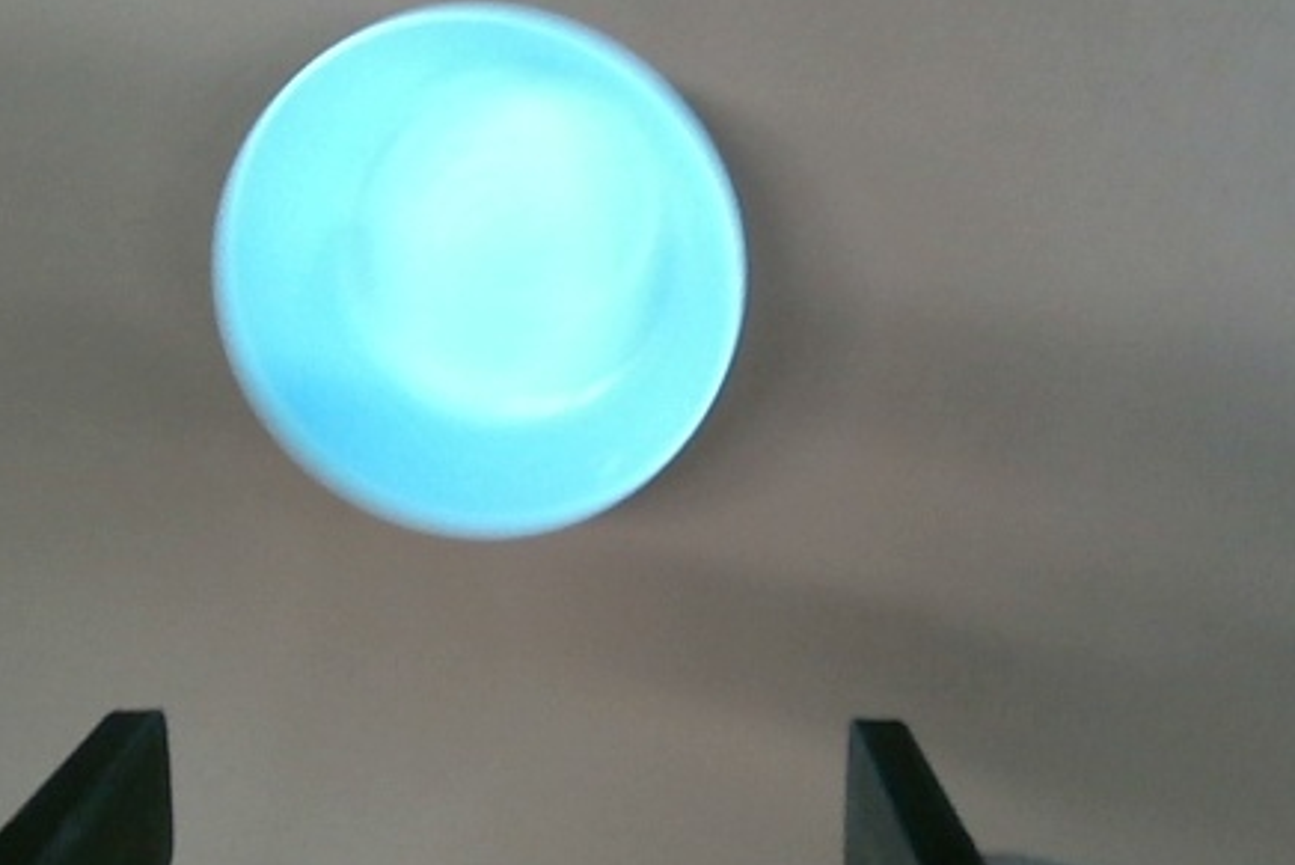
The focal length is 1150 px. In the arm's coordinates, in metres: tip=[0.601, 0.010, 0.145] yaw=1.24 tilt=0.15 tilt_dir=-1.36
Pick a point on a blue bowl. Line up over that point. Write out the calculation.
Blue bowl: at (479, 254)
Where the gripper would land: (605, 494)
Offset right in the picture: about -0.037 m
Offset up in the picture: about 0.051 m
Picture right, in the arm's axes = (cos(yaw), sin(yaw)) = (cos(1.24), sin(1.24)) = (0.325, 0.946)
Picture up, in the arm's axes = (-sin(yaw), cos(yaw)) = (-0.946, 0.325)
Move = offset right * picture right + offset up * picture up = -0.037 * (0.325, 0.946) + 0.051 * (-0.946, 0.325) = (-0.060, -0.018) m
New position = tip + move = (0.601, 0.010) + (-0.060, -0.018) = (0.541, -0.008) m
Length of the move = sqrt((-0.060)^2 + (-0.018)^2) = 0.063 m
Lined up before the move (within 0.02 m)? 0.063 >= 0.02, so no
